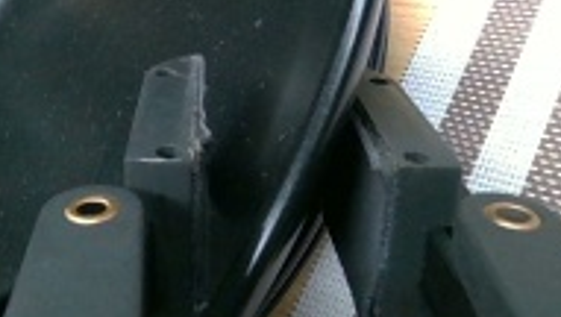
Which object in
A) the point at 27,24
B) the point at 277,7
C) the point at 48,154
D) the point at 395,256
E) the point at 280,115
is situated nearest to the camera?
the point at 395,256

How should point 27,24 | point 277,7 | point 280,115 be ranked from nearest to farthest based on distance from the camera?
point 280,115, point 277,7, point 27,24

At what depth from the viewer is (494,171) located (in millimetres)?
146

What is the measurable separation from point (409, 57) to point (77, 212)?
0.386ft

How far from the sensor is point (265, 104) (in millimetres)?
117

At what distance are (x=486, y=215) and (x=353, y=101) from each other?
26mm

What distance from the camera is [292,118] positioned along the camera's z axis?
0.10 m

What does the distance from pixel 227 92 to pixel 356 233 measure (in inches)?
2.29

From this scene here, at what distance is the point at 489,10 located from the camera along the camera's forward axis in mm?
165

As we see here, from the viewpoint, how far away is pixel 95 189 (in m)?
0.08

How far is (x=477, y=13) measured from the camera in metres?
0.17

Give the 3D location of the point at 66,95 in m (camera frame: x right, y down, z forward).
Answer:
(-0.067, -0.020, 0.192)

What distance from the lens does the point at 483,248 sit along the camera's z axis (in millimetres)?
69

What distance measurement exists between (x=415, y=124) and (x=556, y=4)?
93 mm

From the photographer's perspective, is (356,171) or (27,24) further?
(27,24)

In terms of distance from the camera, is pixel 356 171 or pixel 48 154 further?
pixel 48 154

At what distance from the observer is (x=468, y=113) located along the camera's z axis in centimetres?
15.5

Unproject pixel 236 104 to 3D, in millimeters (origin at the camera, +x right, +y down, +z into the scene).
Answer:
(-9, -11, 128)

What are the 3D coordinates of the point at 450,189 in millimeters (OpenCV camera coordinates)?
(19, 3, 76)

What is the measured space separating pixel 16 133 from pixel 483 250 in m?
0.17

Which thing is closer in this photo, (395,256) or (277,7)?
(395,256)

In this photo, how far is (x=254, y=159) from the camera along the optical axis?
11.0 centimetres

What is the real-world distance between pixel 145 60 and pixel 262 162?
0.264 feet
